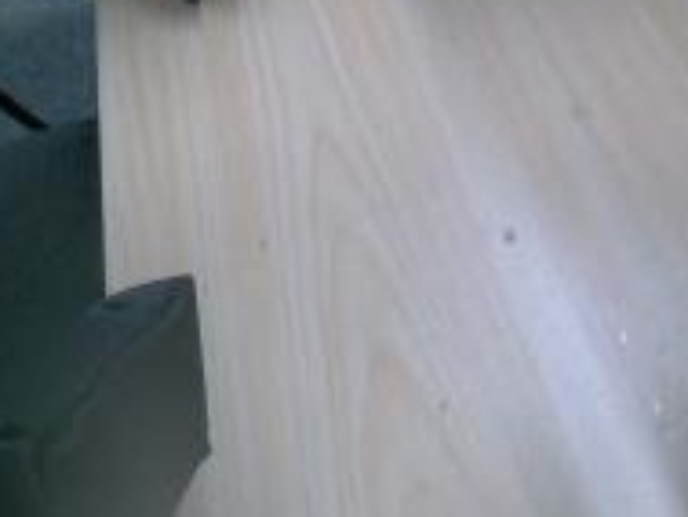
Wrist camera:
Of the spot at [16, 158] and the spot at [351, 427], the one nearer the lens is the spot at [351, 427].
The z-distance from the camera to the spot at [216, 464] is 199 mm.
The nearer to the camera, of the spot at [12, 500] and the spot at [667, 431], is the spot at [12, 500].
